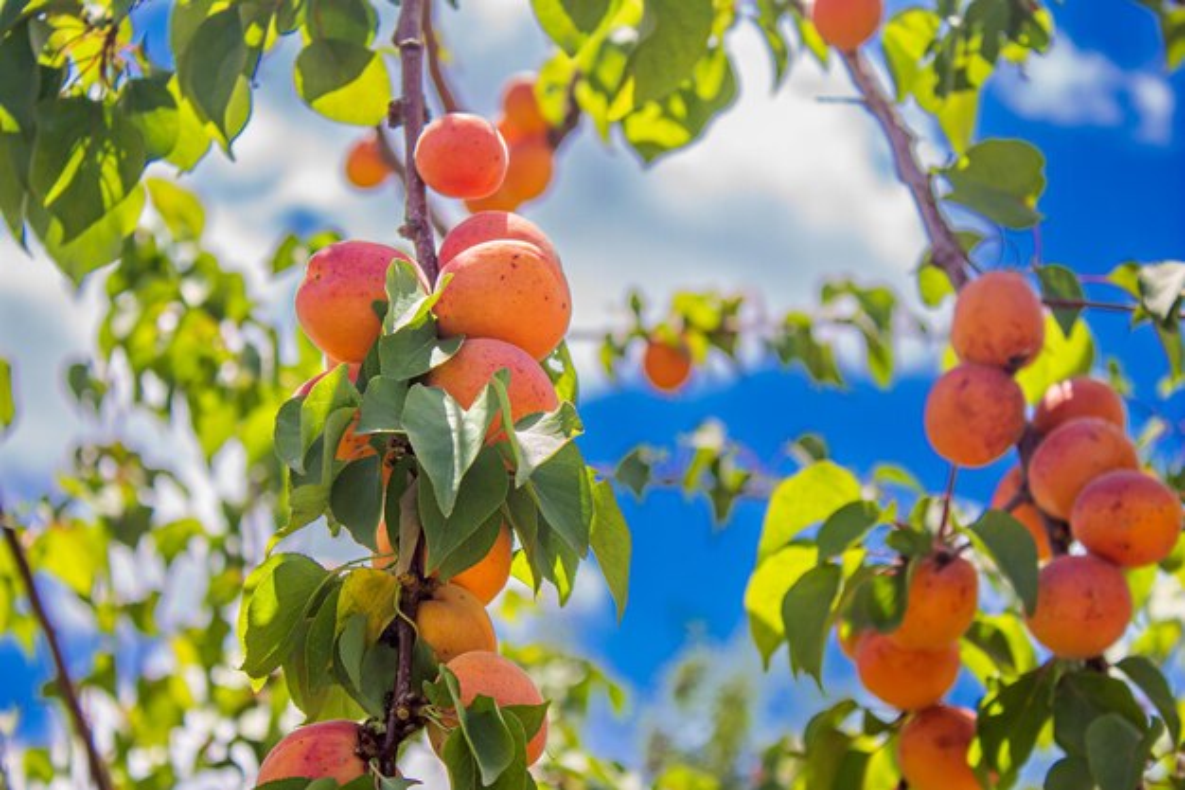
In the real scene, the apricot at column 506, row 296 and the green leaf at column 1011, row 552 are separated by 12 in, point to point.
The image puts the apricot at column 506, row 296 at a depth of 29 in.
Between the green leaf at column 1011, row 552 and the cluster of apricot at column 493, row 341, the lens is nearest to the cluster of apricot.
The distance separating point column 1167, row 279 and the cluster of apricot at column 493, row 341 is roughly 16 in.
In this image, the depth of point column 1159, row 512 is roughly 38 in.
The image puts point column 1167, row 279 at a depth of 38 in.
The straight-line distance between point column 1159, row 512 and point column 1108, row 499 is 1 in.
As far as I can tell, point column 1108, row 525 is 38 in from the camera.
